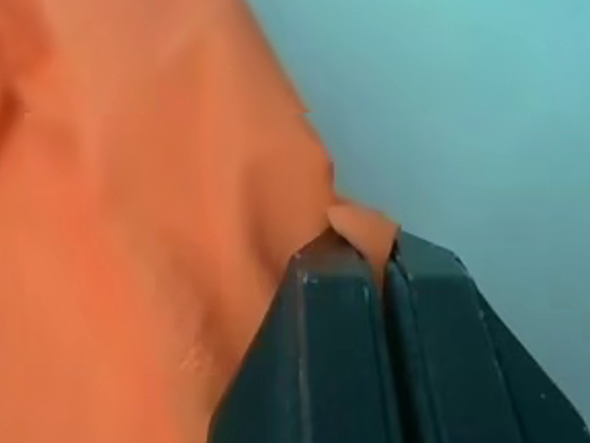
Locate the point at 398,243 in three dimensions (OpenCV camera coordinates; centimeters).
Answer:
(1.1, 0.2, 8.6)

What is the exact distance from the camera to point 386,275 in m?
0.082

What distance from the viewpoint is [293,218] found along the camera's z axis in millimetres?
98

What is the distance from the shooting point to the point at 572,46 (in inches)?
7.74

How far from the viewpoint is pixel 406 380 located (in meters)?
0.069

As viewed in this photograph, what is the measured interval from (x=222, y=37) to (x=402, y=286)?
0.053m

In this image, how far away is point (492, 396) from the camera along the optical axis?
0.067 meters

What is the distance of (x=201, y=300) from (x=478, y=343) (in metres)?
0.043

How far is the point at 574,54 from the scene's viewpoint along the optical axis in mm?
196

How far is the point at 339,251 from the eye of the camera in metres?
0.086

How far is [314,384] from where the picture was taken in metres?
0.066

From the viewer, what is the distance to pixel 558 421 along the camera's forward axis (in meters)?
0.067

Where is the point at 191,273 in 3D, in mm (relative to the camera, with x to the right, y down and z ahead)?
(-13, 7, 104)

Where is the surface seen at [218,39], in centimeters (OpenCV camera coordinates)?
(-1.1, -2.6, 11.4)
